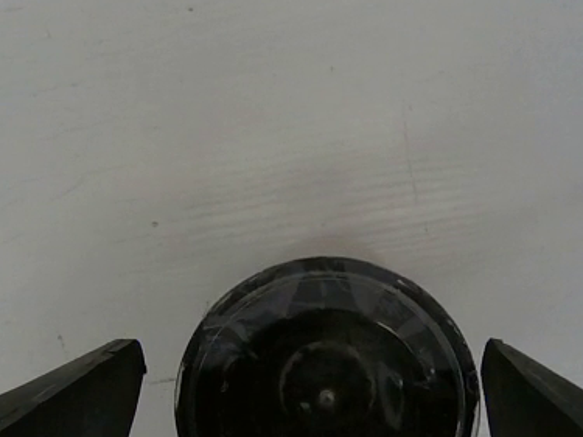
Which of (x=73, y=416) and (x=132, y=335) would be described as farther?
(x=132, y=335)

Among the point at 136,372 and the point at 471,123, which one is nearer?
the point at 136,372

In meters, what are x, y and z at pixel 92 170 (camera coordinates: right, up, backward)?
(-0.080, 0.019, -0.256)

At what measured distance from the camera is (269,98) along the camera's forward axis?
0.252 meters

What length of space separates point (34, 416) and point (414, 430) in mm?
71

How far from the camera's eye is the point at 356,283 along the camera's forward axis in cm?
12.2

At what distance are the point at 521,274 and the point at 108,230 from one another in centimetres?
17.1

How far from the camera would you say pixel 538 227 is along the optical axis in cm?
24.6

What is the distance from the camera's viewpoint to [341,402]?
0.124 metres

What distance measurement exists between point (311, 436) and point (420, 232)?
0.140 m

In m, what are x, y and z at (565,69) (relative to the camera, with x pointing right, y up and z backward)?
(0.111, 0.060, -0.246)

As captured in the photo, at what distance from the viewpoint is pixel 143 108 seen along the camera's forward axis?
0.255 meters

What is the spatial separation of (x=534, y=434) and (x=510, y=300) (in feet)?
0.493

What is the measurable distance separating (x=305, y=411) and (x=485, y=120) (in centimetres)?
16.5

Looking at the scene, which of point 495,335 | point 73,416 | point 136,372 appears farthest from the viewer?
point 495,335

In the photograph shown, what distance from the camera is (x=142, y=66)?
255 millimetres

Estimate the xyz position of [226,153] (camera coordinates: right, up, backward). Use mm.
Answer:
(-26, 26, -253)

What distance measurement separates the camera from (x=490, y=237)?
9.73 inches

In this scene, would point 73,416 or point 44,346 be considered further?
point 44,346

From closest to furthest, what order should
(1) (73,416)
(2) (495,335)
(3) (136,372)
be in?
1. (1) (73,416)
2. (3) (136,372)
3. (2) (495,335)

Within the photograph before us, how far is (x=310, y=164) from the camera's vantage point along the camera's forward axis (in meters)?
0.251

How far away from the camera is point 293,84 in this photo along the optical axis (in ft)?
0.825

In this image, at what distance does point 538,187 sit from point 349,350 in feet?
0.514
